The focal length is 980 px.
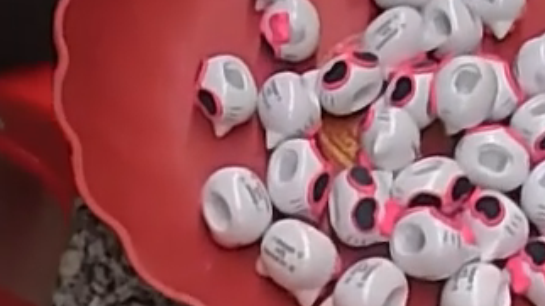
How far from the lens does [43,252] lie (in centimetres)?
119.2

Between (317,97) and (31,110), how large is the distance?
395mm

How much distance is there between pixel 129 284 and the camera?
0.331 m

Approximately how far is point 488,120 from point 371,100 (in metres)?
0.044

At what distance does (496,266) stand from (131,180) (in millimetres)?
133

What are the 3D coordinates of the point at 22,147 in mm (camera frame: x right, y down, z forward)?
(-185, -4, 743)

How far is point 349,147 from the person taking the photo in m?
0.361

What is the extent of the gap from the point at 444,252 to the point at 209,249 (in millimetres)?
79

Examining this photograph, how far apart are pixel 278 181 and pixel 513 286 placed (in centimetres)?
8.5

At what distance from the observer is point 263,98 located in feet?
1.141

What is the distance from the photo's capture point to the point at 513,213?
0.320m

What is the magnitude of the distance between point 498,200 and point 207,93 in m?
0.107

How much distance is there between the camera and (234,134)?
1.170 feet

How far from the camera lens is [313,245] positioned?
1.043ft

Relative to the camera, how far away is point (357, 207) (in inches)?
12.73

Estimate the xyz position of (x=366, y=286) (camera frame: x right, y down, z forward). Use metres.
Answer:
(0.030, 0.042, 0.310)

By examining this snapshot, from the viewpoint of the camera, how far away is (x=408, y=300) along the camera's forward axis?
1.039ft

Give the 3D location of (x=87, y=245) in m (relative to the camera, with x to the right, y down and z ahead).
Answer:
(-0.062, 0.031, 0.338)
